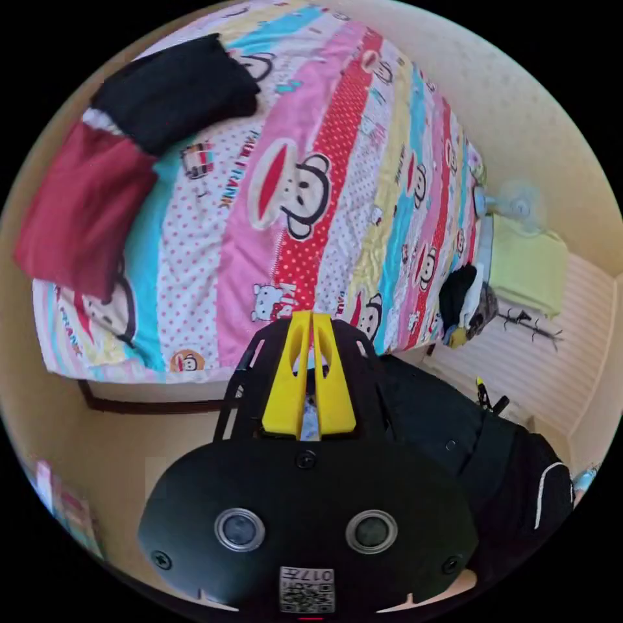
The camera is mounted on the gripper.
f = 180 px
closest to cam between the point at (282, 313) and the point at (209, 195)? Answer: The point at (209, 195).
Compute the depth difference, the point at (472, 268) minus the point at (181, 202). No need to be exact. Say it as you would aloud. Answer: Fifty-nine centimetres.
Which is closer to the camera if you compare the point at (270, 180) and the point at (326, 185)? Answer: The point at (270, 180).
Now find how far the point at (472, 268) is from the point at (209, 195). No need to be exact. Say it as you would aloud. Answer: One hundred twenty-five centimetres.
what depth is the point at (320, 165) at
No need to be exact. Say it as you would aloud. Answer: Thirty-three centimetres.
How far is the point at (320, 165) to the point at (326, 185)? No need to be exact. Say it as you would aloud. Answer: Five centimetres.
